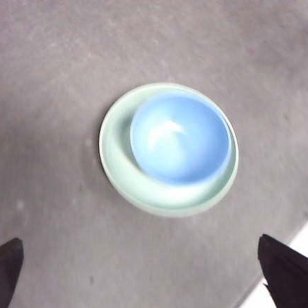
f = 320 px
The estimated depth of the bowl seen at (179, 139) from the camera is 18.5 in.
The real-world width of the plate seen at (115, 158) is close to 8.1 in.
